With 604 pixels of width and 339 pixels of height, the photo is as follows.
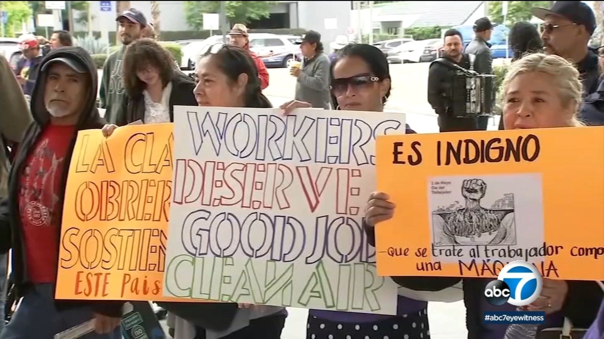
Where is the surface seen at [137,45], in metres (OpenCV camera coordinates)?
(-0.90, -0.68, 3.44)

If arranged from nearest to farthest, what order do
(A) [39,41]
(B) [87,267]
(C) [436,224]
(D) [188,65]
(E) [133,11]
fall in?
1. (C) [436,224]
2. (B) [87,267]
3. (E) [133,11]
4. (D) [188,65]
5. (A) [39,41]

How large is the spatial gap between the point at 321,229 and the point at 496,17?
1141cm

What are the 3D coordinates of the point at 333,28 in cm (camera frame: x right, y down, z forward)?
(47, -209, 927)

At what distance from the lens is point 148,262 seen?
6.16ft

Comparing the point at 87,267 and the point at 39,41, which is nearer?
the point at 87,267

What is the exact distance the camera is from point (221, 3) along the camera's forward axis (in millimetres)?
9172

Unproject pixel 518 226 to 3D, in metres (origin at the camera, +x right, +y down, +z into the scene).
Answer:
(0.51, 0.13, 1.47)

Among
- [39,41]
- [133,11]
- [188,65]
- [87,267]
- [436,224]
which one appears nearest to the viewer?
[436,224]

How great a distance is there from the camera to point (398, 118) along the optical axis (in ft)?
5.66

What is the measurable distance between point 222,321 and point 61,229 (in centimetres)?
59

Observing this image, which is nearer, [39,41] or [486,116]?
[486,116]

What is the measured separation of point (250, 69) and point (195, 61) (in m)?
0.34

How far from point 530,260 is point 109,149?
130 centimetres

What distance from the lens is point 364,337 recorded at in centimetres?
176

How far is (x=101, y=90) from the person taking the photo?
171 inches

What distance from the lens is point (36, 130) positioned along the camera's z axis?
2.16m

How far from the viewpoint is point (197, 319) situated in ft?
6.25

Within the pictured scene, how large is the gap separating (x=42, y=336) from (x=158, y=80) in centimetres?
173

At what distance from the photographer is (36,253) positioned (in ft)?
6.76

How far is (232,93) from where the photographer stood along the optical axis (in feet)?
7.02

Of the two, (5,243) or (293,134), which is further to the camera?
(5,243)

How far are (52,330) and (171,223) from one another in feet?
2.02
